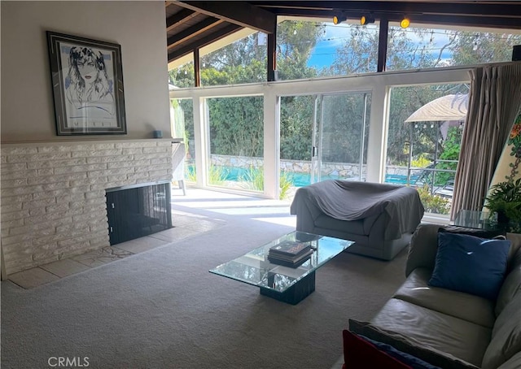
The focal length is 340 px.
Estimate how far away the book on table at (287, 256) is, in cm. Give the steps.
Endpoints: (268, 250), (310, 256)
Physical span: about 33.5 cm
Span in the image = sqrt((310 - 268)^2 + (256 - 250)^2) = 42 px
Distance from the camera = focal length * physical span / span in the image = 340 * 33.5 / 42 = 271.2 cm
